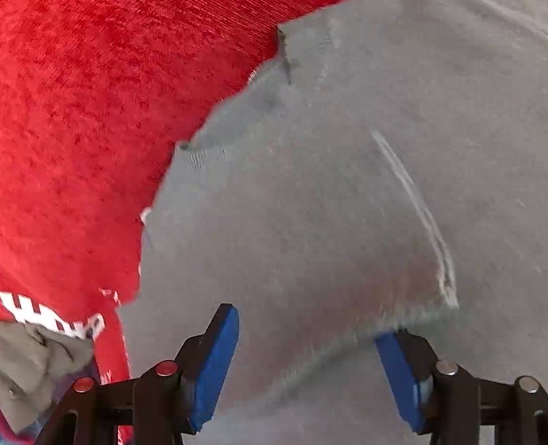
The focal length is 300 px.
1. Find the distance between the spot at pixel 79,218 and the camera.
Roughly 0.256 m from the viewpoint.
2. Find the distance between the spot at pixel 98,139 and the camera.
Roughly 0.191 m from the viewpoint.
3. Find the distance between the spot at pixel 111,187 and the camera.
Roughly 0.239 m from the viewpoint.
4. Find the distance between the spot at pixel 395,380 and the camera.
Roughly 0.077 m from the viewpoint.
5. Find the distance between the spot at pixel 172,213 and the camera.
Roughly 0.226 m from the viewpoint.
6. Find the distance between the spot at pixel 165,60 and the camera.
Roughly 0.159 m from the viewpoint.
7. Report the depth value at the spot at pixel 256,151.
Depth: 0.179 m.
